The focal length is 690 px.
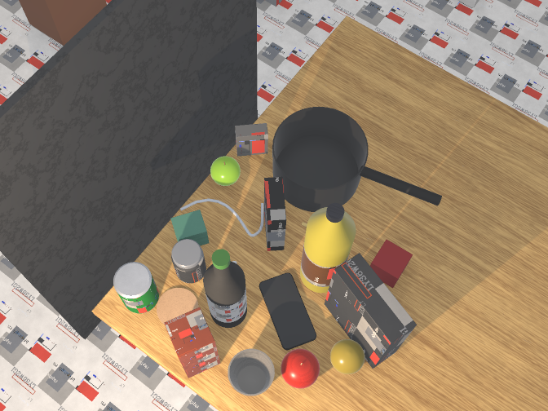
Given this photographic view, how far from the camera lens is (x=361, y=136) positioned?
4.800ft

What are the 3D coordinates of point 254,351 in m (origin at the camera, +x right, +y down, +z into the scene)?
(-0.036, 0.276, 1.292)

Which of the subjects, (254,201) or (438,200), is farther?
(254,201)

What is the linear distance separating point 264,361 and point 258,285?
17.7 cm

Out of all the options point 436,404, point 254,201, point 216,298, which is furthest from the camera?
point 254,201

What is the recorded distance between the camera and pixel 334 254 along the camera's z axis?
1.217m

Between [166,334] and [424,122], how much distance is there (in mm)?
756

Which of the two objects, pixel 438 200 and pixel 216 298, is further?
pixel 438 200

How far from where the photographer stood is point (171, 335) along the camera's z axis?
1.193m

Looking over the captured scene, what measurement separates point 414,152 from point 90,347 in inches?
51.38

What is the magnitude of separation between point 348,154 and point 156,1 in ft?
1.788

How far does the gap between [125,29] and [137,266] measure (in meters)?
0.519

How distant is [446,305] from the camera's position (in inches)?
55.62

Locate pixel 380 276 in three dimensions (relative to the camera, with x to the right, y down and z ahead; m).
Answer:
(0.218, 0.144, 1.412)

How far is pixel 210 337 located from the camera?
1.193 metres

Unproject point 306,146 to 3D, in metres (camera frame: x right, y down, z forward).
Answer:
(0.073, -0.134, 1.561)

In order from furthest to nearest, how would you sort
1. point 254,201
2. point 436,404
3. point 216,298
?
point 254,201
point 436,404
point 216,298

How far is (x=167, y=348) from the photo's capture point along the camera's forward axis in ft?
4.475

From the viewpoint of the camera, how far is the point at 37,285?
1775 mm

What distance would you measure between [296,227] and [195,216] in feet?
0.729

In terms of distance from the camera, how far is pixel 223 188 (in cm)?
151.7

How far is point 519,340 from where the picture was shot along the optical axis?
1385 millimetres
